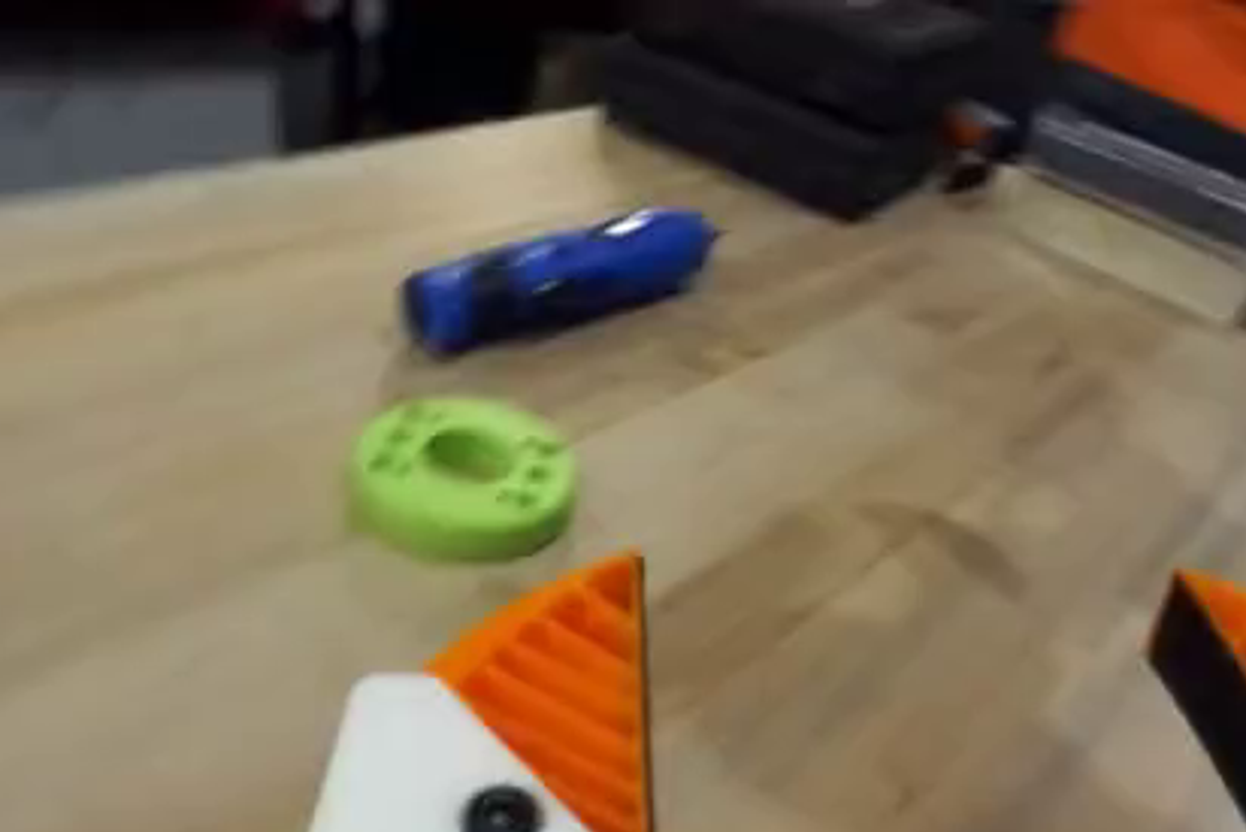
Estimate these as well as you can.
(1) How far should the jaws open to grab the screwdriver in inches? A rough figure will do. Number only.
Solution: 2
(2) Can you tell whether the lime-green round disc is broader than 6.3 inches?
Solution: no
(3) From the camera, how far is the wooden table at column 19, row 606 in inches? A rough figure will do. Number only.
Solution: 14
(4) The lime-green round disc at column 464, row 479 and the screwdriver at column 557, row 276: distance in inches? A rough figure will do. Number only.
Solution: 6
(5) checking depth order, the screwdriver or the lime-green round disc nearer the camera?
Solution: lime-green round disc
